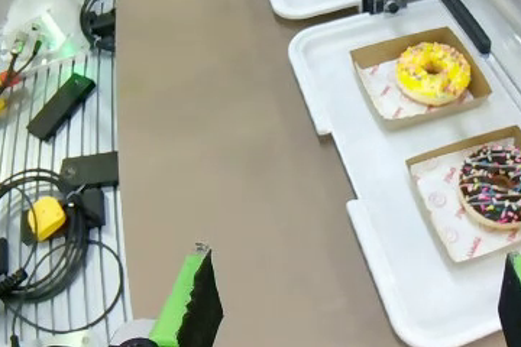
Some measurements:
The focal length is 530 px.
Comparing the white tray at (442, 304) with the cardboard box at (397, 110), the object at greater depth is the cardboard box.
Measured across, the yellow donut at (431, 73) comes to 9.0 cm.
